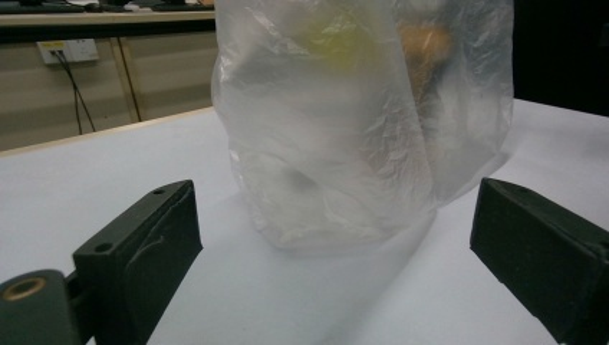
Of the surface at column 22, row 328 and the surface at column 55, row 258, which has the smaller depth? Return JSON.
=> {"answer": "surface at column 22, row 328"}
Distance of the surface at column 125, row 262 from the lens in centimeters? Return JSON.
=> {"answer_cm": 6.1}
what is distance of the surface at column 188, row 301 to the camera
[centimeters] Return JSON.
=> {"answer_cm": 19.4}
Q: distance between the surface at column 115, row 308 and the surface at column 188, row 301 in centimeters? Return JSON.
=> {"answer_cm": 14.7}
What is the depth value of the surface at column 94, row 181 in centimeters? Return JSON.
=> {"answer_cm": 30.9}
What's the depth to the surface at column 115, row 308 in centimeters? Return JSON.
=> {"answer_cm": 6.2}
